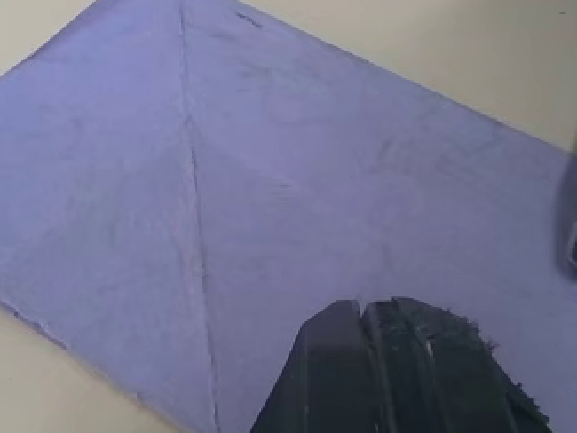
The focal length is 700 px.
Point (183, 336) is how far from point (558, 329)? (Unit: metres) Around 0.052 m, point to point.
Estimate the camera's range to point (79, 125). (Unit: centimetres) 12.3 cm or so.
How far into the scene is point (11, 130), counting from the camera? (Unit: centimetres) Close to 12.4 cm.
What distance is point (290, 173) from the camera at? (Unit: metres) Close to 0.114 m.
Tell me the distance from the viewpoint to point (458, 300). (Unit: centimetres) About 9.9 cm.
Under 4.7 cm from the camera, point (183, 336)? no
